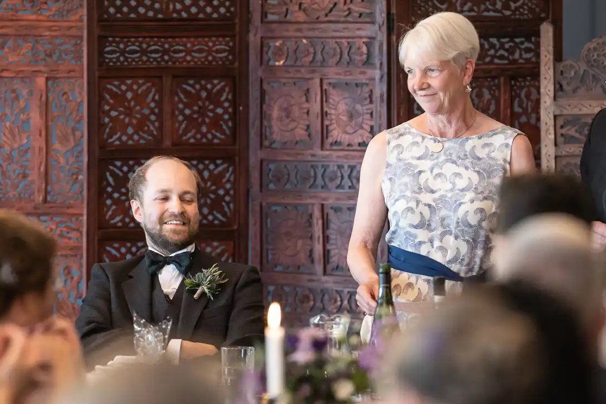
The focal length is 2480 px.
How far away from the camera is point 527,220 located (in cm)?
507

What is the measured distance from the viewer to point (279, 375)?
4.78 metres

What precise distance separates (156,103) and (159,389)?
9.63 m

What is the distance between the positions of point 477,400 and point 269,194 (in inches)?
364

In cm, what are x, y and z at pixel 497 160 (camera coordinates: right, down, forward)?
(63, -13, 807)

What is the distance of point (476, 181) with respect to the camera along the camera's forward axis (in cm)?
805

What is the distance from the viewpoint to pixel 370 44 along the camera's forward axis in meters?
12.3

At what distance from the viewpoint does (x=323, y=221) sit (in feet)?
40.7

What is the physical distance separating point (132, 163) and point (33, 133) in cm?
61

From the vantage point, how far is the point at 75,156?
1264 centimetres

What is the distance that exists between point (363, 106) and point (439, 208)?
422 cm

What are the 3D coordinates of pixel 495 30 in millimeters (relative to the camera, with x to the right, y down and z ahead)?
(927, -823, 11945)

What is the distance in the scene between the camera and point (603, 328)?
185 inches

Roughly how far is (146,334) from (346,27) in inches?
215

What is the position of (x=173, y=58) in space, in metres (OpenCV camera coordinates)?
(-0.63, -0.71, 12.17)

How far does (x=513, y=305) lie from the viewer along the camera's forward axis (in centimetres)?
350

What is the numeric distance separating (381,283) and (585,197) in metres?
1.25

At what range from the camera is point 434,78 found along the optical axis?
804 centimetres
